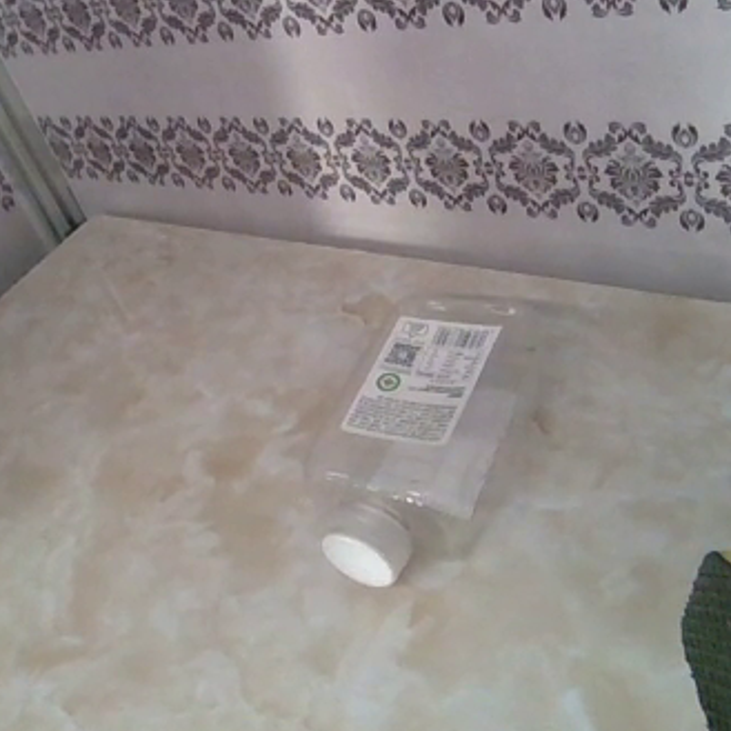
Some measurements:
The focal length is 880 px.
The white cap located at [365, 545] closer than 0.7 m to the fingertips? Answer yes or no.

yes

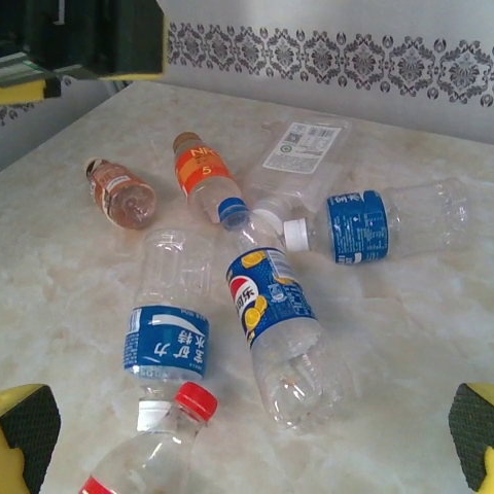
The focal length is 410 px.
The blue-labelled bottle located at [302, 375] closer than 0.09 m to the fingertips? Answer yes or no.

no

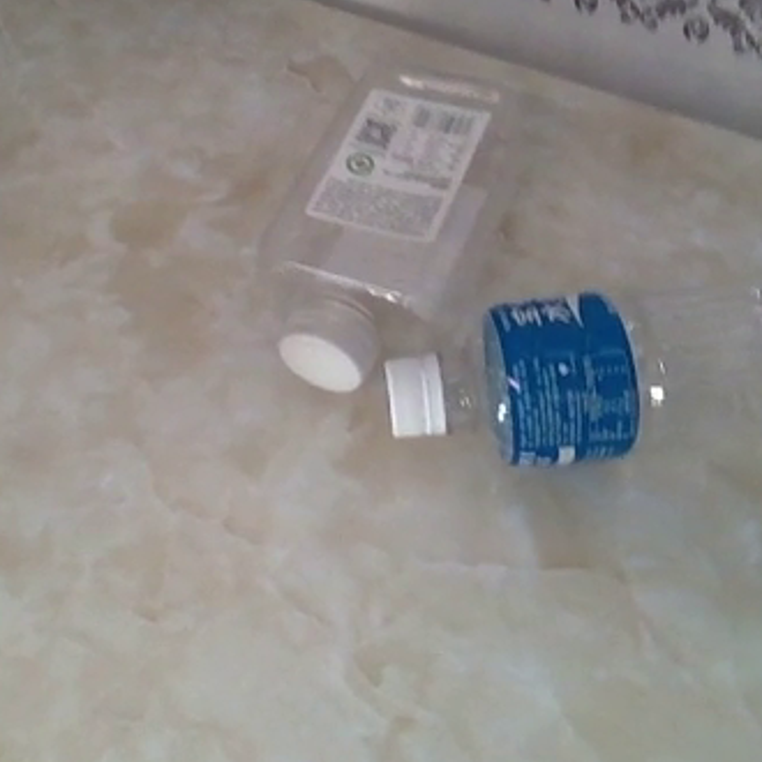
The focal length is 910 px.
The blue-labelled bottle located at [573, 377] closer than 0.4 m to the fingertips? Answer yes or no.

yes

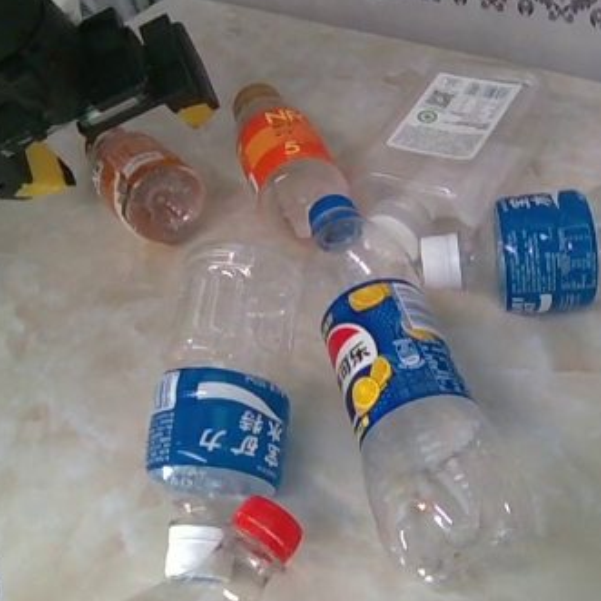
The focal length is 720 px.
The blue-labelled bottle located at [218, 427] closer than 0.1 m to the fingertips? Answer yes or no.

no

